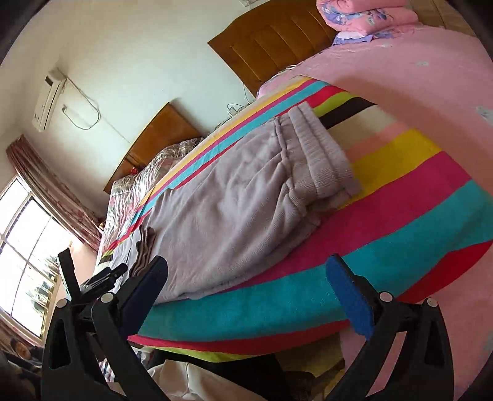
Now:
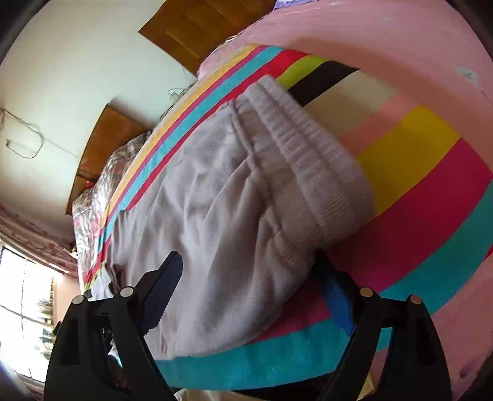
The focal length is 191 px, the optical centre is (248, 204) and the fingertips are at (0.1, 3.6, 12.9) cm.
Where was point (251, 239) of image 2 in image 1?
[272, 195]
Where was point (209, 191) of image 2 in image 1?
[251, 171]
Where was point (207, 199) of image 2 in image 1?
[249, 176]
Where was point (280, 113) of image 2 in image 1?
[308, 127]
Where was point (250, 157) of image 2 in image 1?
[283, 151]
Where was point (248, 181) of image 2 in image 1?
[279, 164]
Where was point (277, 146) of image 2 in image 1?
[301, 146]
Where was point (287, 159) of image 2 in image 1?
[305, 153]
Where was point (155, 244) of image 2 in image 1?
[195, 210]
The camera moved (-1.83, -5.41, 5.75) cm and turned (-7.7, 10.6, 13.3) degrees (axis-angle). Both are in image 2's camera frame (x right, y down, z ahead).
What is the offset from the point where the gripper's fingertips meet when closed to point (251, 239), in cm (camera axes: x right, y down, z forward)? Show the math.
Match in image 1: (272, 195)
Lens distortion: small
Corrected for the turn = (272, 195) rotated by (7.7, -10.6, -13.3) degrees = (231, 168)
Parallax in y = 168 - 239 = -71 px
Pixels from centre = 168 - 204 = -36 px
Depth = (focal length × move down - pixels from centre × move ahead) / parallax = (191 × (-5.41) - (-36) × 5.75) / (-71) = (-1033.31 - (-207)) / (-71) = -826.31 / (-71) = 11.6 cm
Right of the camera = (x - centre x) × depth / focal length = (251 - 248) × 11.6 / 191 = 0.2 cm
Down from the camera = (y - centre y) × depth / focal length = (239 - 204) × 11.6 / 191 = 2.1 cm
Offset = (right, down, depth) - fingertips = (0.2, 2.1, 11.6) - (0.1, 3.6, 12.9) = (0.1, -1.5, -1.3) cm
Between the fingers? maybe
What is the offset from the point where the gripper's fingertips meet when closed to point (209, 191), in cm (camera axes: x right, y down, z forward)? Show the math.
Match in image 1: (251, 171)
Lens distortion: small
Corrected for the turn = (251, 171) rotated by (7.7, -10.6, -13.3) degrees = (204, 147)
Parallax in y = 147 - 191 = -44 px
Pixels from centre = 147 - 204 = -57 px
Depth = (focal length × move down - pixels from centre × move ahead) / parallax = (191 × (-5.41) - (-57) × 5.75) / (-44) = (-1033.31 - (-327.75)) / (-44) = -705.56 / (-44) = 16.0 cm
Right of the camera = (x - centre x) × depth / focal length = (209 - 248) × 16.0 / 191 = -3.3 cm
Down from the camera = (y - centre y) × depth / focal length = (191 - 204) × 16.0 / 191 = -1.1 cm
Offset = (right, down, depth) - fingertips = (-3.3, -1.1, 16.0) - (0.1, 3.6, 12.9) = (-3.4, -4.7, 3.1) cm
Between the fingers? no
